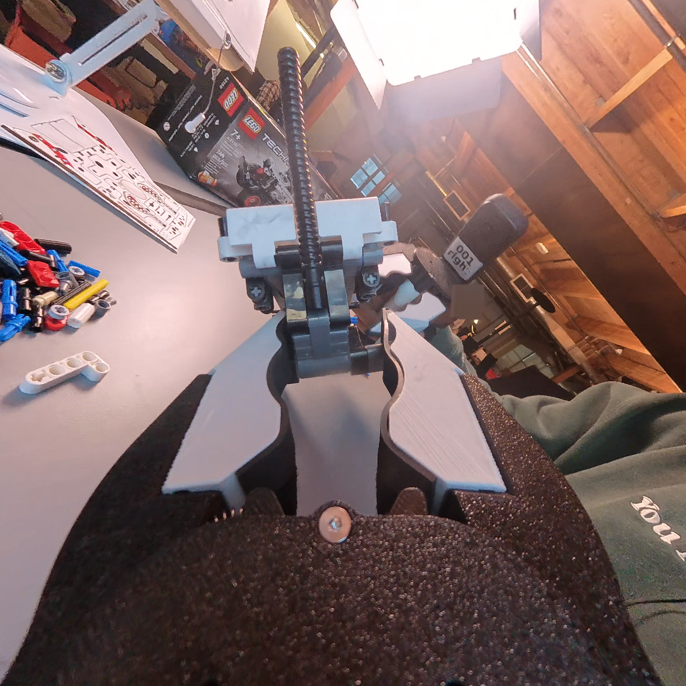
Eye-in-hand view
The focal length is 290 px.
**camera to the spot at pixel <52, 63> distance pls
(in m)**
~0.281 m

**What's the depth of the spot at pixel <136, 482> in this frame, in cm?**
~6.2 cm

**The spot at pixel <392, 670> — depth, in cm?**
~3.8 cm

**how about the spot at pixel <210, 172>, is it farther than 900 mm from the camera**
No

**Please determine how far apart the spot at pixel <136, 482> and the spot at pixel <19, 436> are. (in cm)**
~10.3 cm

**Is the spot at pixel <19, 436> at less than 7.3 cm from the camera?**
No

